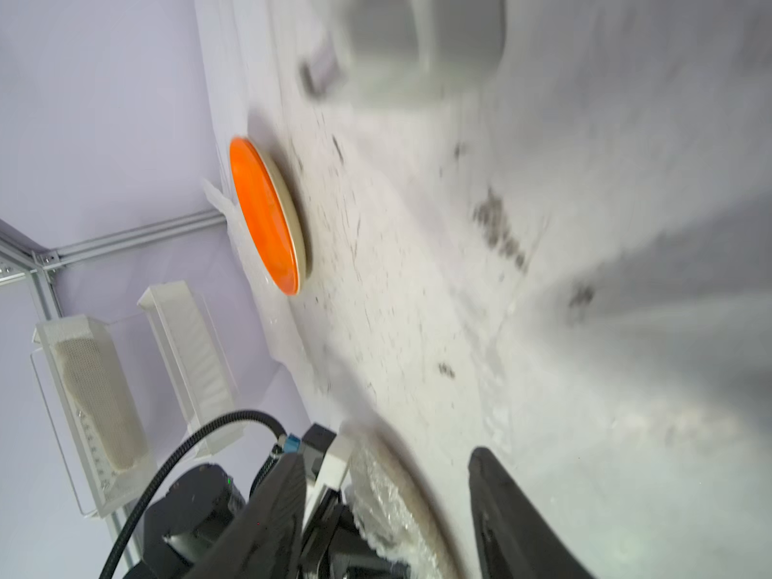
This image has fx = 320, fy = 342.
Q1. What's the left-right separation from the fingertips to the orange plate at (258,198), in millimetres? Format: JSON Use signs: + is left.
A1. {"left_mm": 138}

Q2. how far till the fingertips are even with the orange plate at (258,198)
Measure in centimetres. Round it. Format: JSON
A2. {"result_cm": 29}

